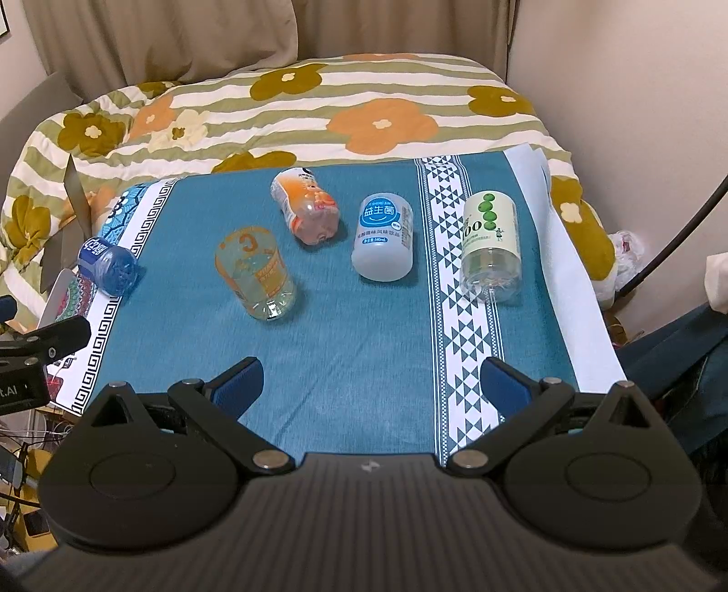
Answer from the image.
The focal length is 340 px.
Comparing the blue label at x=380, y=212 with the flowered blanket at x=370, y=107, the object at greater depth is the flowered blanket.
